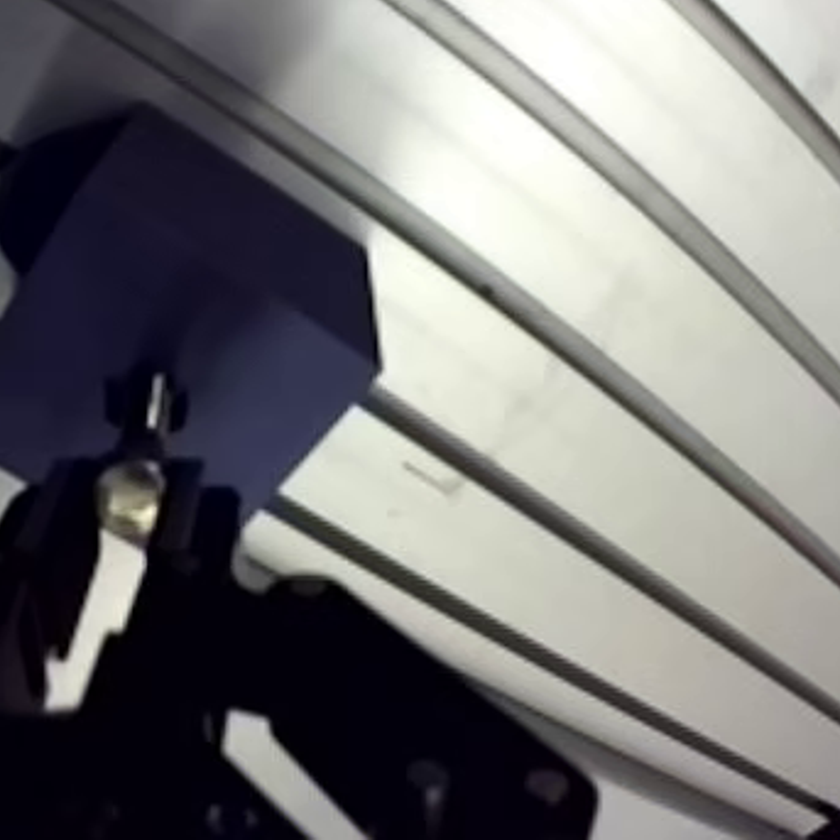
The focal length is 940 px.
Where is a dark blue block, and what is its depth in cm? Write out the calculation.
Position in the image: (192, 275)
Opposite edges: (23, 278), (378, 361)
Size in pixels = √((378 - 23)² + (361 - 278)²) = 365 px
Actual size ≈ 7.7 cm
Depth = focal length × actual size / size in pixels = 940 × 7.7 / 365 = 19.8 cm
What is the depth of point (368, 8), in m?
0.225
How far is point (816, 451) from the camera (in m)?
0.292
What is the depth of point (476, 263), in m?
0.266
